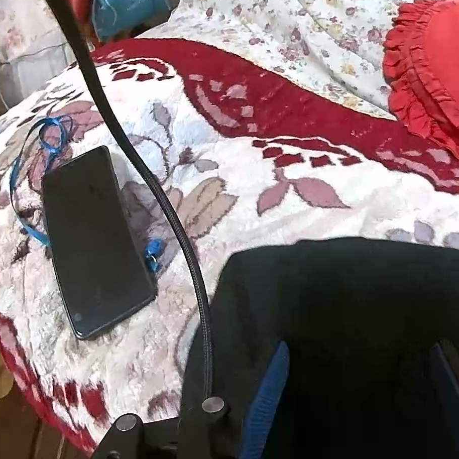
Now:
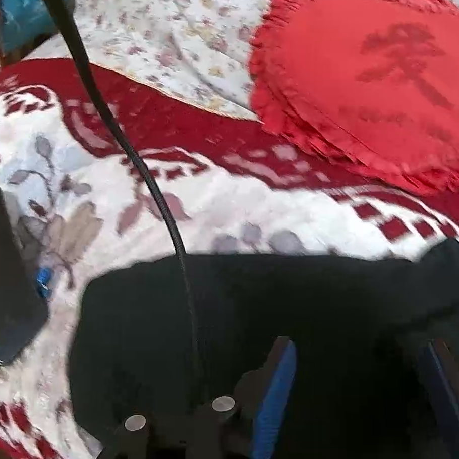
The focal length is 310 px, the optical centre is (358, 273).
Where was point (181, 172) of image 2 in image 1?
[328, 161]
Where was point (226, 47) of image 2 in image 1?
[357, 47]
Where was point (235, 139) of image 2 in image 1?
[382, 136]
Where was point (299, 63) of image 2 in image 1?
[447, 68]
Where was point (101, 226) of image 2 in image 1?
[235, 203]
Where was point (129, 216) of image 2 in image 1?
[270, 197]
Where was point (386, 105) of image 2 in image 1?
out of view
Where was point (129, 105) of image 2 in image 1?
[258, 90]
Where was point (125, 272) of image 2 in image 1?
[285, 249]
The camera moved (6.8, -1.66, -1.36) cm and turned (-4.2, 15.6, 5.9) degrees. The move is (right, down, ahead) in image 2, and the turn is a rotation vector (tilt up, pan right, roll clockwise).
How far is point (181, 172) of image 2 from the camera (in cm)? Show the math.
Match in image 1: (328, 161)
Lens distortion: too large to triangulate
Depth ≈ 26.8 cm
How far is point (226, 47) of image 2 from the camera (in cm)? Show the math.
Match in image 1: (357, 47)
Lens distortion: too large to triangulate
Depth ≈ 35.4 cm
